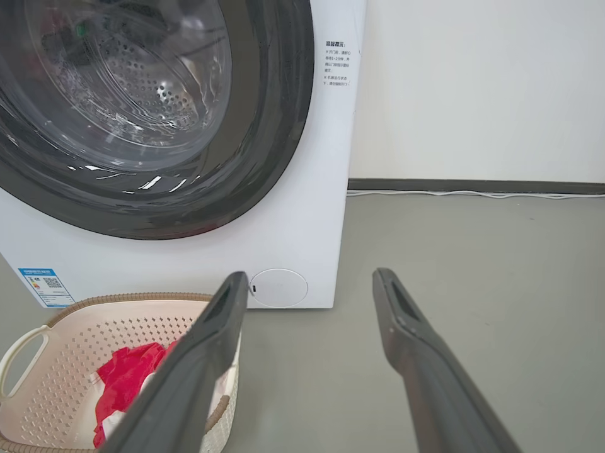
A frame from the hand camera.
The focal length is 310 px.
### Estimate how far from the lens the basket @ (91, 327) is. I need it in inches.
roughly 20.1 inches

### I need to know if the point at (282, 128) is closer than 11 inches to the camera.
no

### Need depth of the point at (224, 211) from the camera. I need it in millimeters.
roughly 481 millimeters

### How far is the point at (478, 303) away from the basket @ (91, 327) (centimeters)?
roughly 73.7 centimeters

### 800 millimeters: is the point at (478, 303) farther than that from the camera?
no

